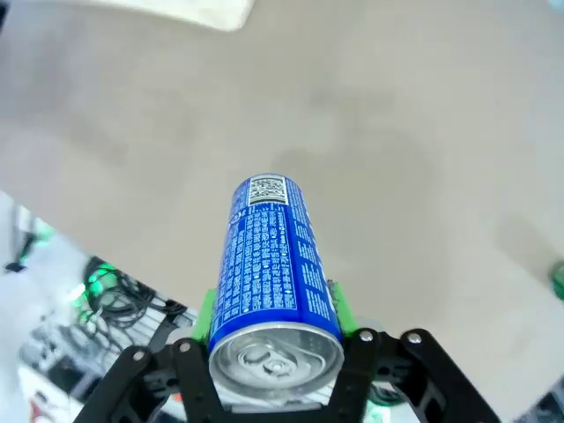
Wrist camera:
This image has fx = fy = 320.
<question>Is pixel (399, 90) nearer the camera than pixel (90, 320), or is it the reverse?</question>
<answer>Pixel (399, 90)</answer>
<question>Quick check: how far is pixel (90, 320) from pixel (402, 58)? In centimetres, please.</question>
<answer>64.8 centimeters</answer>
<question>Which of these is closer to the viewer: pixel (70, 85) or pixel (534, 358)?</question>
<answer>Pixel (70, 85)</answer>
